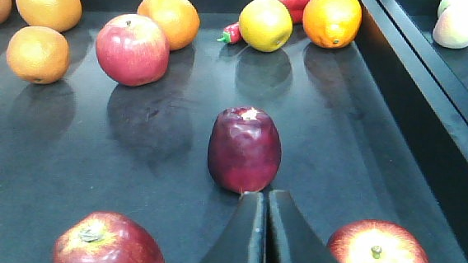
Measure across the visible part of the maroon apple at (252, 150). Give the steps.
True size ~ 7.1 cm
Edges: (208, 150), (280, 150)
Apparent size = 280 - 208 = 72 px
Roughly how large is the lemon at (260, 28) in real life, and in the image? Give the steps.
True size ~ 8.4 cm
Edges: (247, 42), (285, 4)
Apparent size = sqrt((285 - 247)**2 + (42 - 4)**2) = 54 px
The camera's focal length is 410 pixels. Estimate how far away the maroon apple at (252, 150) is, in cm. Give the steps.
Distance from the camera = focal length * true size / apparent size = 410 * 7.1 / 72 = 40.4 cm
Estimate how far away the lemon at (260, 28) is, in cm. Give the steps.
Distance from the camera = focal length * true size / apparent size = 410 * 8.4 / 54 = 63.8 cm
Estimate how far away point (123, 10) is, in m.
0.791
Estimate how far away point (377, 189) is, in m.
0.435
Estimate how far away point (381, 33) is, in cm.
58.6
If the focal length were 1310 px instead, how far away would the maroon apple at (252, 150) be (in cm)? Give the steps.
Distance from the camera = focal length * true size / apparent size = 1310 * 7.1 / 72 = 129.2 cm
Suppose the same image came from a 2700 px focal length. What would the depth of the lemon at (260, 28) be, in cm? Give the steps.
Distance from the camera = focal length * true size / apparent size = 2700 * 8.4 / 54 = 420.0 cm
